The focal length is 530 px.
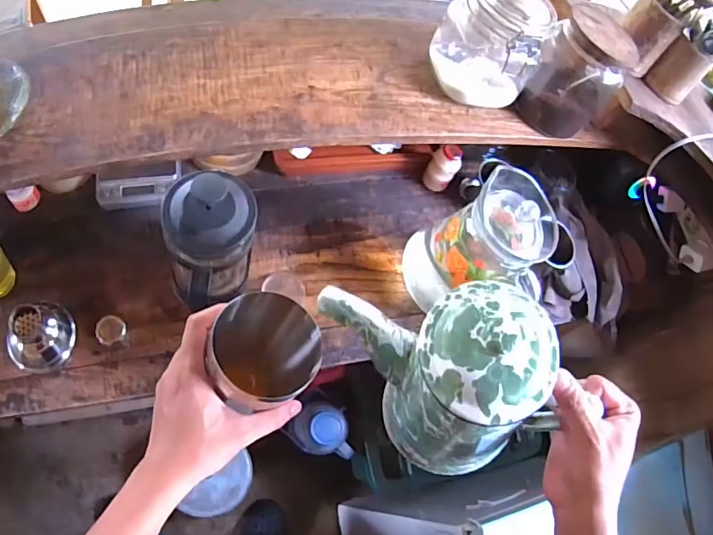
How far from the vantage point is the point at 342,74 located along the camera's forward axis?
595 mm

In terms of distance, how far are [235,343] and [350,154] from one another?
0.400 metres

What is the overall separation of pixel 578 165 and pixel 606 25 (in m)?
0.259

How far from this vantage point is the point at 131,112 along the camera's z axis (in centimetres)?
51.0

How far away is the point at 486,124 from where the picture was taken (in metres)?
0.627

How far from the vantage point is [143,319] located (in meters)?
0.577

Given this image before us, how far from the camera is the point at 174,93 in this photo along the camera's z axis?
53.0 cm

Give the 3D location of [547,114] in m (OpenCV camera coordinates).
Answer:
(0.257, -0.206, 0.648)

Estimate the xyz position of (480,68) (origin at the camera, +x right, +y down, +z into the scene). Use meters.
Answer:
(0.161, -0.251, 0.618)

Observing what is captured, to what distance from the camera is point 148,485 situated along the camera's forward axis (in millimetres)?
348

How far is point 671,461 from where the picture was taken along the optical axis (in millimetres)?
737

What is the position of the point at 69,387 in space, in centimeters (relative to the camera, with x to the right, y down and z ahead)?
(-32.3, 13.0, 52.0)

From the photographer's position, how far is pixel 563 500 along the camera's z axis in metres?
0.352

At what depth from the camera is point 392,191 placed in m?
0.731
